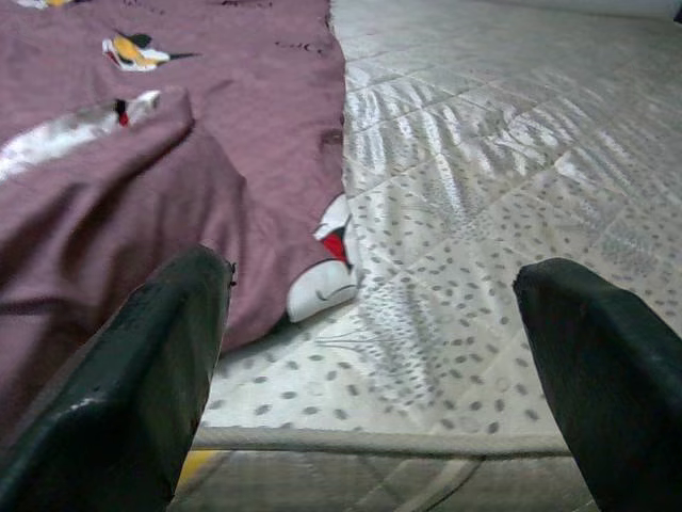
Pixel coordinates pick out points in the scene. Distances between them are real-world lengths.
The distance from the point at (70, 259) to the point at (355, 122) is 41.2 centimeters.
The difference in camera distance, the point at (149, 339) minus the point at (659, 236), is -37.3 centimeters.
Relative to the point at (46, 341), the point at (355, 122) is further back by 35.3 centimeters.
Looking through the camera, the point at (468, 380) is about 28.4 centimeters away.
